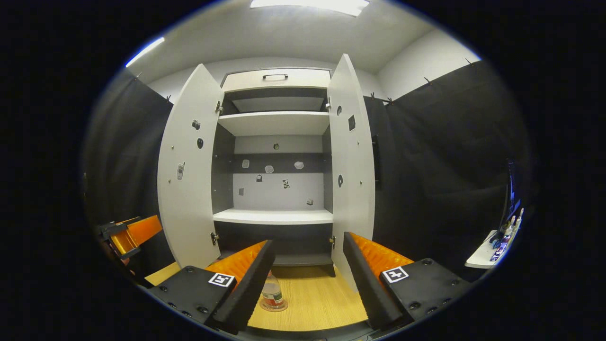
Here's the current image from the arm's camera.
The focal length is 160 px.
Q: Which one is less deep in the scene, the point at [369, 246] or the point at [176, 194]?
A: the point at [369, 246]
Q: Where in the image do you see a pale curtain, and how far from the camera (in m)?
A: not found
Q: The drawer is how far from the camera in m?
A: 0.541 m
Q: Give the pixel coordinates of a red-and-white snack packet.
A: not visible
